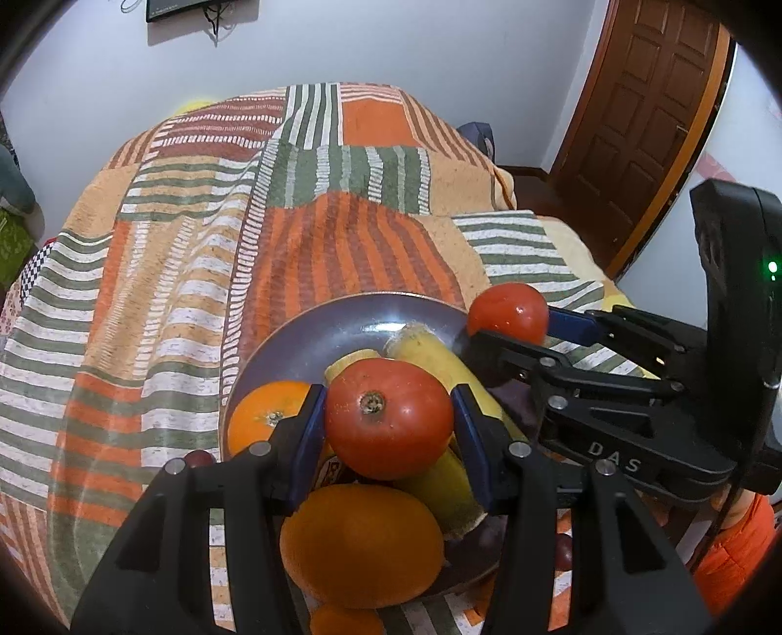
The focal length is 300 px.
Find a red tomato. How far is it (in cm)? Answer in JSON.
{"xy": [388, 417], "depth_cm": 9.3}
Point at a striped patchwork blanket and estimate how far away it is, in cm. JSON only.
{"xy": [244, 220], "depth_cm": 24.5}
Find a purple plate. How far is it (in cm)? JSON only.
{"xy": [313, 342], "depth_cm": 19.1}
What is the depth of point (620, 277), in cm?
105.3
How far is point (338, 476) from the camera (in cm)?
11.9
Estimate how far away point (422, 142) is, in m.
0.410
